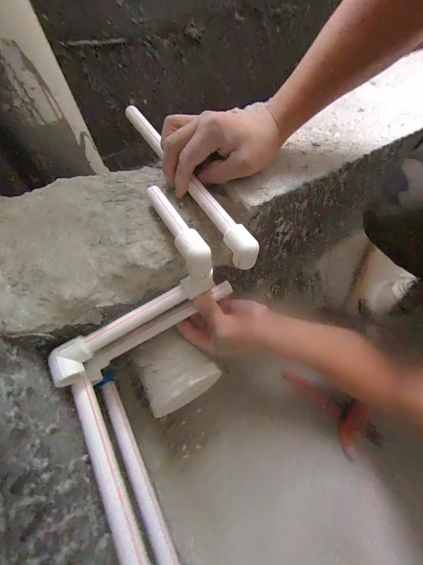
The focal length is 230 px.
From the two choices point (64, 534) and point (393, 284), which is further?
point (393, 284)

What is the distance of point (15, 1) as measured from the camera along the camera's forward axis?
27.4 centimetres

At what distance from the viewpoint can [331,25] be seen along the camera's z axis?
239 millimetres

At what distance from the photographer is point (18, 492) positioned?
15.9 centimetres

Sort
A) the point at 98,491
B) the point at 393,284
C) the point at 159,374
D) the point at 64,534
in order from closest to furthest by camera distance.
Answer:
the point at 64,534 → the point at 98,491 → the point at 159,374 → the point at 393,284

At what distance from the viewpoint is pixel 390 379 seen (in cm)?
30.9

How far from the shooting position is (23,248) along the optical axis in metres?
0.265

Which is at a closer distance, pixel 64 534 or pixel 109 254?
pixel 64 534

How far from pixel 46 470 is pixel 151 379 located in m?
0.144

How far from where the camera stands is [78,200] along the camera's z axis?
0.304m

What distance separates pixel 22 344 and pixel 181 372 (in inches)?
7.02

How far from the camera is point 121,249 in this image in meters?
0.276

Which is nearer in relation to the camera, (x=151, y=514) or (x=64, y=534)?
(x=64, y=534)

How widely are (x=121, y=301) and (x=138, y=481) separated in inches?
8.87

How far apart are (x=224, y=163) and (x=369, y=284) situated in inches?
19.52

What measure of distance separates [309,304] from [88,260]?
1.739ft

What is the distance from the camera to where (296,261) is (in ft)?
1.947

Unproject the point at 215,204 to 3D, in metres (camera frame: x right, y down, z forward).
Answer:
(0.005, -0.097, 0.280)

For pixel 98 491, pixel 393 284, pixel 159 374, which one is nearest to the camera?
pixel 98 491

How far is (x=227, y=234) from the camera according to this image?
261 mm

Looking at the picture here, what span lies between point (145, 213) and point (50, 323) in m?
0.165

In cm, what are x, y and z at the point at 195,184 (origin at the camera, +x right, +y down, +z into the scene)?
(-2.0, -12.4, 28.8)

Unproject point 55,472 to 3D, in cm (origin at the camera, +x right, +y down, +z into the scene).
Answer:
(-13.0, 15.8, 20.0)
